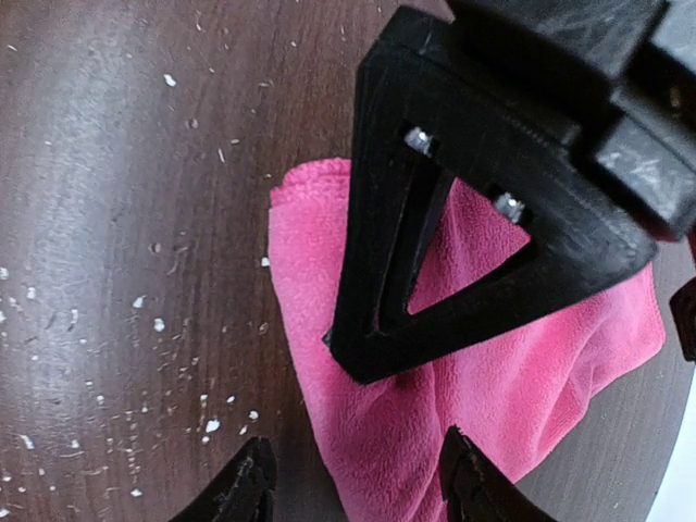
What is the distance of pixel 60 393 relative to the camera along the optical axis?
0.305 ft

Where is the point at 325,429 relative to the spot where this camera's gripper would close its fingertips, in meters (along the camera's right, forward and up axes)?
(-0.010, 0.016, 0.001)

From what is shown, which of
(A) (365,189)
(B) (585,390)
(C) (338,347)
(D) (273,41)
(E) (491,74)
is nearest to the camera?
(E) (491,74)

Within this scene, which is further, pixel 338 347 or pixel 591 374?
pixel 591 374

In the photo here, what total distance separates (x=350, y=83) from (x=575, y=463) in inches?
10.61

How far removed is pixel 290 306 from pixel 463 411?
7.9 cm

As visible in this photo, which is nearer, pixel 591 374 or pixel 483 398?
pixel 483 398

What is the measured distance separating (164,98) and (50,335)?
0.293 feet

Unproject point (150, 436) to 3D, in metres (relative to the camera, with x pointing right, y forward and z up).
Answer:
(-0.071, 0.105, -0.062)

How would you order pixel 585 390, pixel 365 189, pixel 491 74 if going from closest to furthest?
pixel 491 74 → pixel 365 189 → pixel 585 390

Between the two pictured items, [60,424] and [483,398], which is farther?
[483,398]

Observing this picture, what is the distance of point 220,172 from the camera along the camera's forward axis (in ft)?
0.375

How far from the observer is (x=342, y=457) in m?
0.106

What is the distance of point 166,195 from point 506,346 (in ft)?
0.458

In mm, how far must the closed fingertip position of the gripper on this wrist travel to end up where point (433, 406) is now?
35

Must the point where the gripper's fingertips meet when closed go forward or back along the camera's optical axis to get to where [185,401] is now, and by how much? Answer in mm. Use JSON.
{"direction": "forward", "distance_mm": 18}

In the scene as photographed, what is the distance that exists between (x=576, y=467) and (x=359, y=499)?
0.634ft

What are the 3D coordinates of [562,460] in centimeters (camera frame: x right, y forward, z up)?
(13.7, 18.9, -13.2)

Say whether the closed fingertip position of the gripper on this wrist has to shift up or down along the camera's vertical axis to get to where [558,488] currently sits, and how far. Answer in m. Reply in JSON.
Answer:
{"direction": "down", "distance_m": 0.103}

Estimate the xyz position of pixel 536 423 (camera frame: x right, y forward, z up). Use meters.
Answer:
(0.081, 0.139, -0.073)

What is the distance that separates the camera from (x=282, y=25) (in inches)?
4.72

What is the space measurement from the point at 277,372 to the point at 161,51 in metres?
0.122

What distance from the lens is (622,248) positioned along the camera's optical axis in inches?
1.81

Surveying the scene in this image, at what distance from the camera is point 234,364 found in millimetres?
117

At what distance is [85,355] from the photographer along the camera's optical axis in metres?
0.098

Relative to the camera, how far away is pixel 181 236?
4.34 inches

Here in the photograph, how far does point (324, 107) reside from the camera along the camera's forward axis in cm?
12.7
